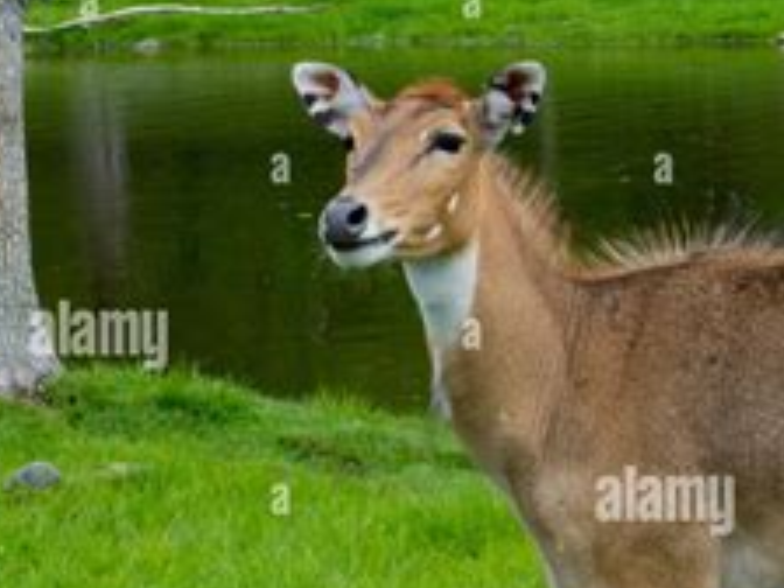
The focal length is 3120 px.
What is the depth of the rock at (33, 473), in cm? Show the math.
Opposite edges: (8, 478), (61, 478)
Physical size ≈ 27.7 cm
Size in pixels = 61 - 8 = 53 px
Distance = focal length * physical size / size in pixels = 3120 * 27.7 / 53 = 1630.6 cm
